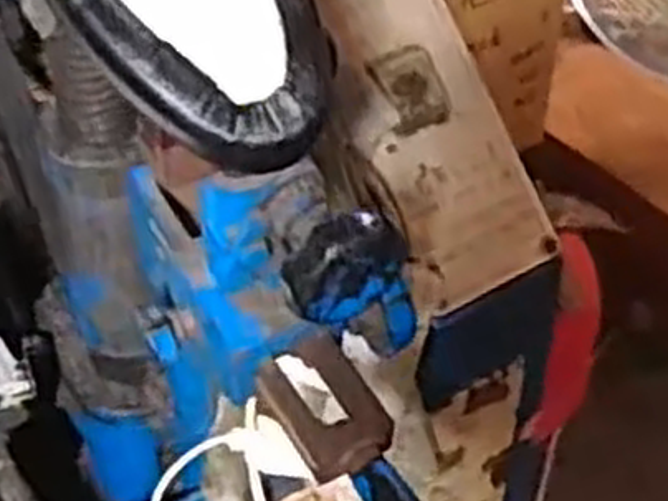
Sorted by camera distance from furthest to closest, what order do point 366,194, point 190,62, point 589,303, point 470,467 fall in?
point 589,303 → point 470,467 → point 366,194 → point 190,62

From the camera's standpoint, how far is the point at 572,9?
64.12 inches

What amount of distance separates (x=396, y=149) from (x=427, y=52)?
8.1 cm

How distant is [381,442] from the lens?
56.8 cm

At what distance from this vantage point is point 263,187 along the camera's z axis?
546 mm

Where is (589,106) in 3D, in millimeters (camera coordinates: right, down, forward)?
(382, -215, 1830)

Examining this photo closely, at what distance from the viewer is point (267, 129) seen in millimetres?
453

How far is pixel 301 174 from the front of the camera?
1.818ft

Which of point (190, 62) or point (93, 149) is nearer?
point (190, 62)

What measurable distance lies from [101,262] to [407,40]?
11.94 inches

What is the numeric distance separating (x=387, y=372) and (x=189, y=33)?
43.0 centimetres

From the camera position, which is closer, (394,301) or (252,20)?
(252,20)

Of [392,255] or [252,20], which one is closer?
[252,20]

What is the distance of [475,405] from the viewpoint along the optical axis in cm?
99.2

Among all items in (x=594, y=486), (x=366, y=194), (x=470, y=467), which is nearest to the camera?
(x=366, y=194)

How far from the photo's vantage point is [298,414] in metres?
0.573

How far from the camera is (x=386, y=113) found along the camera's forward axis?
2.905 ft

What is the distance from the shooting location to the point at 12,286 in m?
1.200

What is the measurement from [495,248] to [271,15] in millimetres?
502

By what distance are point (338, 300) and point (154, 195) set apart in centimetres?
15.2

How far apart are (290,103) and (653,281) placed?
51.20 inches

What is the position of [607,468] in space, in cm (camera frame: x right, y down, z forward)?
(37.5, 30.0, 167.6)

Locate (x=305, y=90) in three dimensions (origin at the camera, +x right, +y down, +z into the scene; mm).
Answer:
(-11, -59, 460)
